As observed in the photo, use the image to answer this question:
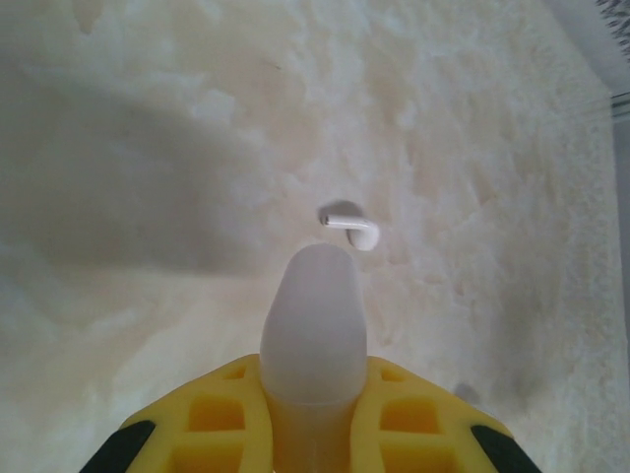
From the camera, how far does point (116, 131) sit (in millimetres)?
126

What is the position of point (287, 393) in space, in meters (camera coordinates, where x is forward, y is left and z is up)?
(0.069, 0.004, -0.027)

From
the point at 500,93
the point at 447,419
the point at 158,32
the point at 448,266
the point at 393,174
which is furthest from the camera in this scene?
the point at 500,93

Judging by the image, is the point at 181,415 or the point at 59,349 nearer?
the point at 181,415

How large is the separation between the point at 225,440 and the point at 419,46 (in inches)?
10.45

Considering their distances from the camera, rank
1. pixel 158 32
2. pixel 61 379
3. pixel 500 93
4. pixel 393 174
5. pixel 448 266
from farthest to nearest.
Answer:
pixel 500 93
pixel 448 266
pixel 393 174
pixel 158 32
pixel 61 379

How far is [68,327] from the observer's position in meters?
0.114

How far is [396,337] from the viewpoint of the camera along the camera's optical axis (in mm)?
217

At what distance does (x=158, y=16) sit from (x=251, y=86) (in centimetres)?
4.2

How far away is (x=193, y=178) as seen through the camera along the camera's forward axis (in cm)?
14.3

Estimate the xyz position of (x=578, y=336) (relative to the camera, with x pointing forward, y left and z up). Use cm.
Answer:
(44.4, -31.3, -11.2)

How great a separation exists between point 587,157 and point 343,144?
0.492 metres

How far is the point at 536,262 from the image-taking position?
370 mm

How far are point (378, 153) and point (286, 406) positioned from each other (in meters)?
0.173

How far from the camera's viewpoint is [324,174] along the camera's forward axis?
0.616 feet

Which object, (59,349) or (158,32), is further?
(158,32)

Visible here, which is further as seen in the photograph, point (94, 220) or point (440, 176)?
point (440, 176)

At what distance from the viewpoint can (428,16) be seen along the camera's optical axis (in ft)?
0.867

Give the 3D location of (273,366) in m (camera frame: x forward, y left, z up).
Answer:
(0.072, 0.007, -0.024)

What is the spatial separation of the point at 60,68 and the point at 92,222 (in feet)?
0.156

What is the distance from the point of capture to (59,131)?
11.6cm

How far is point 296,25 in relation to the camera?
18.2 centimetres

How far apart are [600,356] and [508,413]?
0.977 ft
